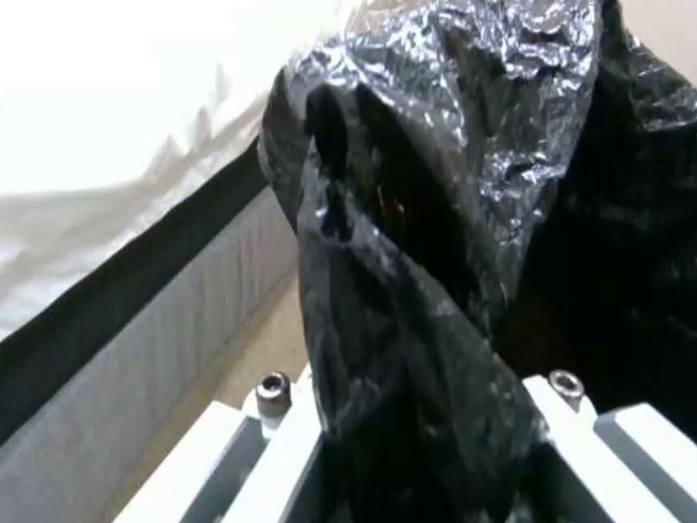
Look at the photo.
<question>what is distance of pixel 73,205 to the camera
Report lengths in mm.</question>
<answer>330 millimetres</answer>
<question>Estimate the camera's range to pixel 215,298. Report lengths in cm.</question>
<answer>62 centimetres</answer>
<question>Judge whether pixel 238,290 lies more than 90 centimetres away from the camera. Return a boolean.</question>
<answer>False</answer>
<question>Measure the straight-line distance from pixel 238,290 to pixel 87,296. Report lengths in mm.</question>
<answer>283 millimetres</answer>
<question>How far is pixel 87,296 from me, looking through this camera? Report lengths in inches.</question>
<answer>16 inches</answer>
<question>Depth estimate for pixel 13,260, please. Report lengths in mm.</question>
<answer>295 millimetres</answer>
